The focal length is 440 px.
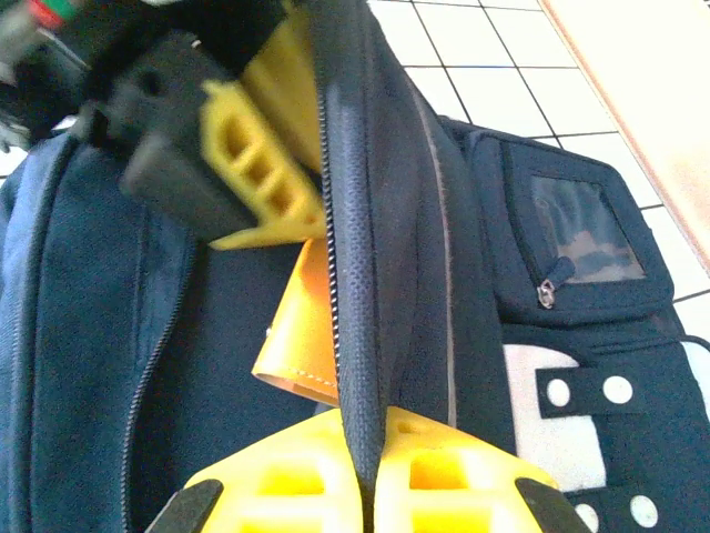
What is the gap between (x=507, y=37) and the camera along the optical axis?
1.703 feet

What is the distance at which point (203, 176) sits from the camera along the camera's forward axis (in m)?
0.111

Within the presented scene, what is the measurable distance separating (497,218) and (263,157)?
7.70 inches

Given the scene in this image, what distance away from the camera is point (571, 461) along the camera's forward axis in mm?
222

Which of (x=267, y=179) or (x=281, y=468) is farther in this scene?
(x=267, y=179)

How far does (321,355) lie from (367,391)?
0.081m

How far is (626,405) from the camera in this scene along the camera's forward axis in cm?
23.9

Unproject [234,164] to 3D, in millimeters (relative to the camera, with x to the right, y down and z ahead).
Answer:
(-32, -28, 116)

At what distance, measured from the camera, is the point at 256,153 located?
0.119 meters

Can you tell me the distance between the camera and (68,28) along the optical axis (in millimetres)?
91

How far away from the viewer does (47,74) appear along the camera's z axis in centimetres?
9.8

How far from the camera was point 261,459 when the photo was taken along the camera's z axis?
0.069m

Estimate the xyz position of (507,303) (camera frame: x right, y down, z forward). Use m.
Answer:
(0.088, 0.019, 0.253)

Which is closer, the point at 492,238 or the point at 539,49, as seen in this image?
the point at 492,238

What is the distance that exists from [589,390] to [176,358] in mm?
211

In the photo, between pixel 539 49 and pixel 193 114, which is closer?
pixel 193 114

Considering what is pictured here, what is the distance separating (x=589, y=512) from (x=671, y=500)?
0.050 m
